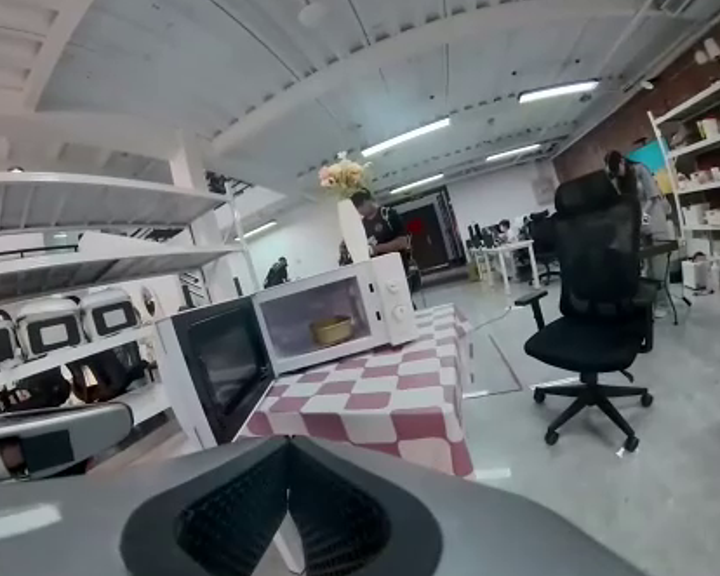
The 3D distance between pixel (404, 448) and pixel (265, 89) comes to 10 feet.
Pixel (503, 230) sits 16 feet from the camera.
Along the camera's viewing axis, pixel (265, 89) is 7 feet out.
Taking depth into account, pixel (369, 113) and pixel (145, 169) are 10 feet apart.
